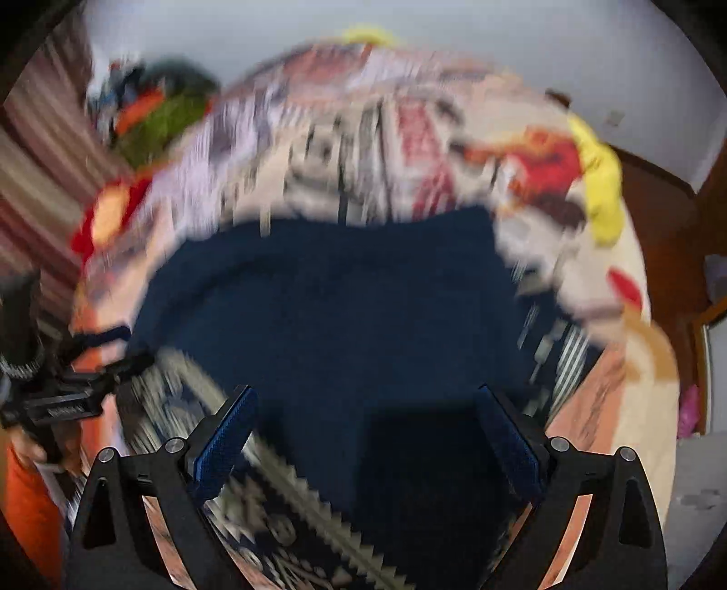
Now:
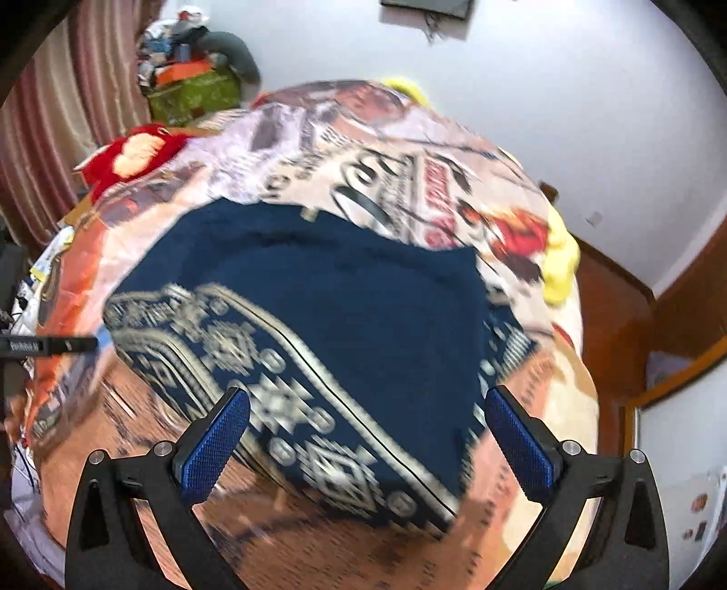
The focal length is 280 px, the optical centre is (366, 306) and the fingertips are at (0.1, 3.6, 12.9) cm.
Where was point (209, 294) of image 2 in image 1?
[168, 370]
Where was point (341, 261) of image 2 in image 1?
[312, 281]
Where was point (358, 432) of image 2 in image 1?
[332, 549]
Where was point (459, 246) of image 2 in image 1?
[462, 206]
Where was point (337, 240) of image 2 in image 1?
[301, 255]
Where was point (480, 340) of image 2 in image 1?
[517, 362]
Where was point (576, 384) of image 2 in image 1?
[654, 374]
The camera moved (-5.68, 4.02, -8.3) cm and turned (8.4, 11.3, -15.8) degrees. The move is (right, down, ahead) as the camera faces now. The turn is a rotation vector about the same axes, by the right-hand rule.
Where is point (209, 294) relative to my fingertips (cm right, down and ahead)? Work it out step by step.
Same point in image 1: (168, 370)
Lens distortion: too large to triangulate
Depth by eye ≈ 20.9 cm
Right of the camera ≈ -13.3 cm
Down from the camera ≈ -1.0 cm
Offset = (right, down, depth) - fingertips = (-13.3, -1.0, 20.9) - (0.1, 3.6, 12.9) = (-13.4, -4.6, 8.0) cm
Is that point where the fingertips would close? no
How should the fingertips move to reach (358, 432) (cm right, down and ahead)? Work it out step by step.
Same point in image 1: (332, 549)
Lens distortion: too large to triangulate
Depth by eye ≈ 15.0 cm
Right of the camera ≈ -0.5 cm
Down from the camera ≈ 7.3 cm
Offset = (right, down, depth) - fingertips = (-0.5, 7.3, 15.0) - (0.1, 3.6, 12.9) = (-0.6, 3.7, 2.1) cm
Is that point where the fingertips would close? no
